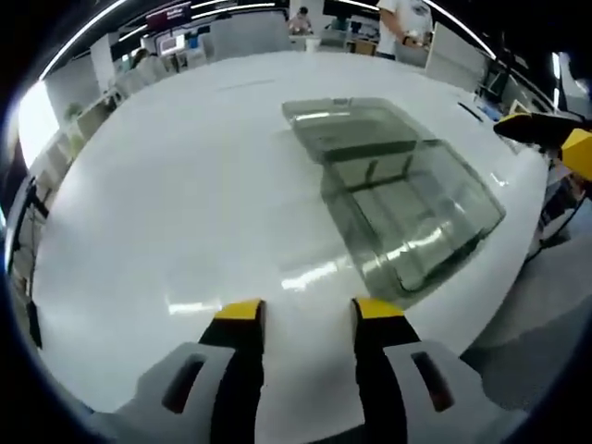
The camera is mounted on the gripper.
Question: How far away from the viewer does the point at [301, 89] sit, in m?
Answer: 0.350

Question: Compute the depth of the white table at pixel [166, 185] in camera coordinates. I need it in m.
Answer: 0.187

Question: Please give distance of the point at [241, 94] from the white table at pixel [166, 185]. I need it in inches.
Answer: 10.3

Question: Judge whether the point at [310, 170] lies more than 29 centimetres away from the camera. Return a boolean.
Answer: False

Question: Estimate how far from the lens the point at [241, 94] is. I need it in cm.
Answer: 33.6

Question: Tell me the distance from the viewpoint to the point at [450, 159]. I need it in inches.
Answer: 6.8

